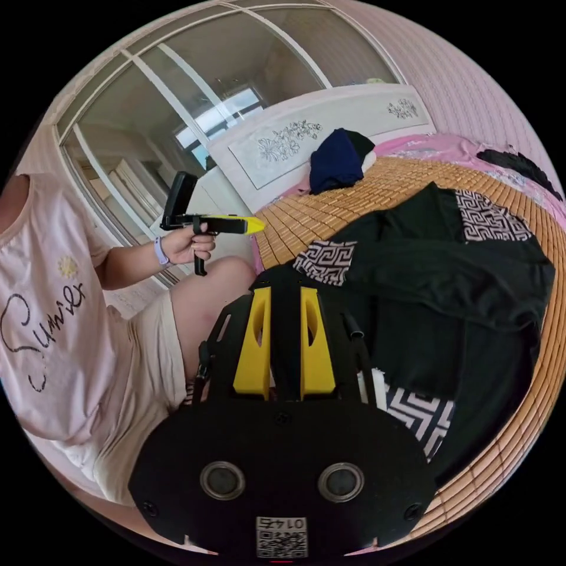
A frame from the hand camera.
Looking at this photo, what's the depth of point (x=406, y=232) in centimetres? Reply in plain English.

The camera is 25.7 centimetres from point (x=406, y=232).

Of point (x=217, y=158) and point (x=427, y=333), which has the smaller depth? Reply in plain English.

Point (x=427, y=333), I think.

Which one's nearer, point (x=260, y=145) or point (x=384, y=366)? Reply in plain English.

It's point (x=384, y=366).

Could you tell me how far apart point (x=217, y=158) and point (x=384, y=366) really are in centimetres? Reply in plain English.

They're about 113.0 centimetres apart.

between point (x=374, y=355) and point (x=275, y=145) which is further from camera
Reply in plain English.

My answer is point (x=275, y=145).

